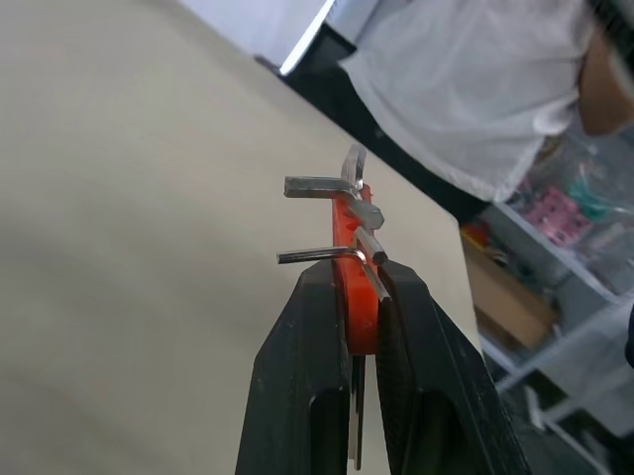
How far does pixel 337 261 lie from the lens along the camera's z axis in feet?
0.290

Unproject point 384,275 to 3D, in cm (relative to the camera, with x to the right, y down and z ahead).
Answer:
(1.4, 0.8, 8.3)

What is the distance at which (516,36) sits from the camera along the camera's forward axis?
1.941 feet

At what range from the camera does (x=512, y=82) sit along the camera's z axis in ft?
1.992

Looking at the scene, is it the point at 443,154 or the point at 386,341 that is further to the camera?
the point at 443,154

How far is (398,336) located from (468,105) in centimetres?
65.1

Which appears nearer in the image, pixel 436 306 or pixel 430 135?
pixel 436 306

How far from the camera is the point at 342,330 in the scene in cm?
6.8

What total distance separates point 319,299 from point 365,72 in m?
0.719

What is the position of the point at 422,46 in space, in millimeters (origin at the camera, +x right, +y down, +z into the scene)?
(176, -321, 650)

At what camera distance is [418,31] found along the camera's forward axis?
656 mm

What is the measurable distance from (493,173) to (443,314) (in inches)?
26.02

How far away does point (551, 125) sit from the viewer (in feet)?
2.031

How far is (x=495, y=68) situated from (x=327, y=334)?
67.2 cm

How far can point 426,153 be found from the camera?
66.1 cm

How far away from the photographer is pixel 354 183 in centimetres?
10.3

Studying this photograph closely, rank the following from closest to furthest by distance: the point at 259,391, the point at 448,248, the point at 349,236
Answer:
the point at 259,391 → the point at 349,236 → the point at 448,248

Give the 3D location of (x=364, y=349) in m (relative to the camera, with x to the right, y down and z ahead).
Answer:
(0.009, 0.022, 0.076)

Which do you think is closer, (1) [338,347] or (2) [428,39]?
(1) [338,347]

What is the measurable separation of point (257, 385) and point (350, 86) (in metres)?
0.734

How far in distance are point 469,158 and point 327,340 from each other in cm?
66.0

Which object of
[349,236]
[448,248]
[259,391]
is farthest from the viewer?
[448,248]

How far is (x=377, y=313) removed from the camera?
0.251 feet
